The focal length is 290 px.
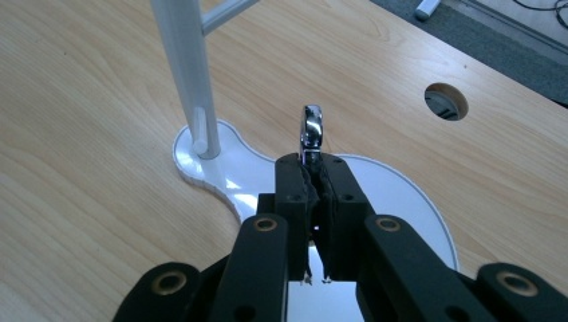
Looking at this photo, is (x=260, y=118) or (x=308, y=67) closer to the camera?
(x=260, y=118)

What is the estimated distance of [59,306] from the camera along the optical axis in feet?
0.648

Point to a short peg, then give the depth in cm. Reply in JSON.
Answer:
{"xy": [200, 130], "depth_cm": 19.3}

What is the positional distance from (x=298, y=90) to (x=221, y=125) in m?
0.090

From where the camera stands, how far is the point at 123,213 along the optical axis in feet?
0.744

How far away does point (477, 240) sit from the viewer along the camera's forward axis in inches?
9.97

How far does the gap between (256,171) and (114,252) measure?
0.401ft

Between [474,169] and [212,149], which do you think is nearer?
[212,149]

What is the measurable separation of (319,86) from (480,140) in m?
0.175

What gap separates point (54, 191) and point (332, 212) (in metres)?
0.244

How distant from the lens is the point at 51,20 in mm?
294

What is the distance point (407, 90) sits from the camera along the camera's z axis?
0.314 metres

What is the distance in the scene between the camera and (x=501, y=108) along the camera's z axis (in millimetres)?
320

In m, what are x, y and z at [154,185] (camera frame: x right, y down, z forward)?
(-0.106, 0.021, 0.239)

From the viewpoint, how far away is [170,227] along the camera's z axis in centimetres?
22.7

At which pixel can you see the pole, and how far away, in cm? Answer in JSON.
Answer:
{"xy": [182, 61], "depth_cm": 14.0}

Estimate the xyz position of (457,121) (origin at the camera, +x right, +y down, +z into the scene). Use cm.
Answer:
(18.3, -4.1, 30.5)

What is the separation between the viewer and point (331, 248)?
80mm

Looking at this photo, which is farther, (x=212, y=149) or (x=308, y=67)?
(x=308, y=67)
